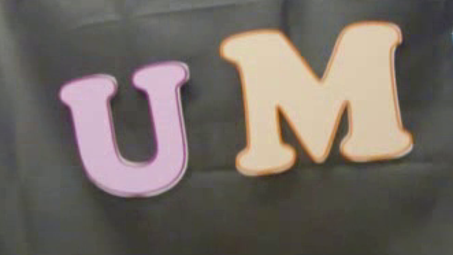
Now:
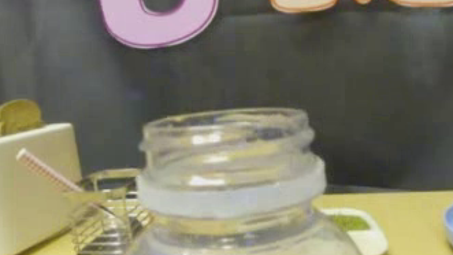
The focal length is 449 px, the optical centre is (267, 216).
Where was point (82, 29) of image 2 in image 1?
[63, 171]
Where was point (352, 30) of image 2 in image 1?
[308, 185]
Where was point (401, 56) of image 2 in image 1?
[352, 206]
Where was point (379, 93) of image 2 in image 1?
[333, 241]
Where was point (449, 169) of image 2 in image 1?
out of view
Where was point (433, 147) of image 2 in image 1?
out of view
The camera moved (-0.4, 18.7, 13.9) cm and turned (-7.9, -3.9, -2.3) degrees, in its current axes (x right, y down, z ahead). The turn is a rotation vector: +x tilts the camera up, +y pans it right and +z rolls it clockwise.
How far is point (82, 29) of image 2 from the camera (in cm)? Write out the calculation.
In image 1: (63, 171)
Lens distortion: too large to triangulate
Depth by eye ~ 81.9 cm
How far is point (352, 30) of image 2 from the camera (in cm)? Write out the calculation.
In image 1: (308, 185)
Lens distortion: too large to triangulate
Depth by eye ~ 71.0 cm
